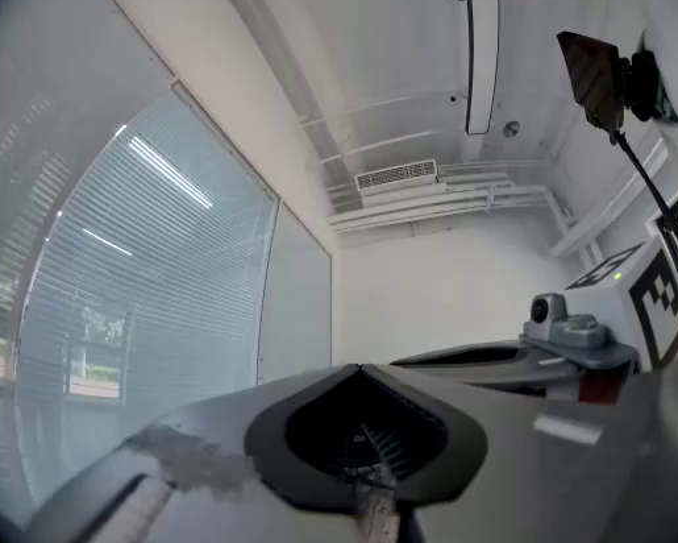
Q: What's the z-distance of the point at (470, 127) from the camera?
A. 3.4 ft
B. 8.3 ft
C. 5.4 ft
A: A.
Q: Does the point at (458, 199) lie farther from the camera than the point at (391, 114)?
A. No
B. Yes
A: B.
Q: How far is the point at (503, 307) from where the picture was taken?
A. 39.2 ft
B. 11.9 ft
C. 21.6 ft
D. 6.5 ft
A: D.
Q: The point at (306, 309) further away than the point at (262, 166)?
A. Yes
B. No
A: A.
